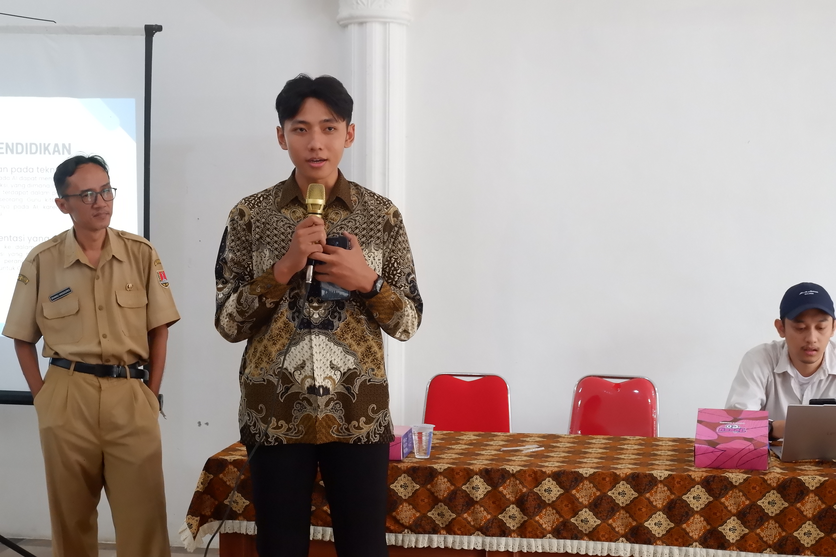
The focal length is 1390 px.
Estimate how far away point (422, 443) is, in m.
4.196
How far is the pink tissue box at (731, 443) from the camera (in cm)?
411.9
